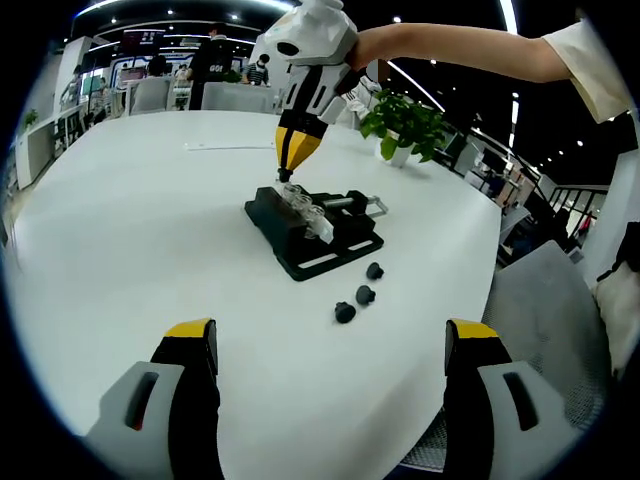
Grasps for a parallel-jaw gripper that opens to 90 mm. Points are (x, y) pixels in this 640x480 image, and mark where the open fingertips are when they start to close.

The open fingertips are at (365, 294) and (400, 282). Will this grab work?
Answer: No

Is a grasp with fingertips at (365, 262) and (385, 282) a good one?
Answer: Yes

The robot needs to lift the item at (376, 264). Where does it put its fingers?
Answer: [[356, 258], [391, 289]]

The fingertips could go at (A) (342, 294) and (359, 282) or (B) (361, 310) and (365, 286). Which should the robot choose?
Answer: B

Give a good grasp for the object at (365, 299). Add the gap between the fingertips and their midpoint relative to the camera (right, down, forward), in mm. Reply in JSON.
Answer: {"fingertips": [[342, 283], [385, 312]], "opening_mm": 53, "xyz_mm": [36, 66, 202]}

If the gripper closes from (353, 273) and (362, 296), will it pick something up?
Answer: No

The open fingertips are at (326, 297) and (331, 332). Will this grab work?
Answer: No

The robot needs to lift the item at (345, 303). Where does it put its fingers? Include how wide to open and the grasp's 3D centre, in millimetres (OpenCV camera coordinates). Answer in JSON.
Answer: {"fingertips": [[340, 293], [344, 335]], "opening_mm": 46, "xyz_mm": [13, 73, 180]}

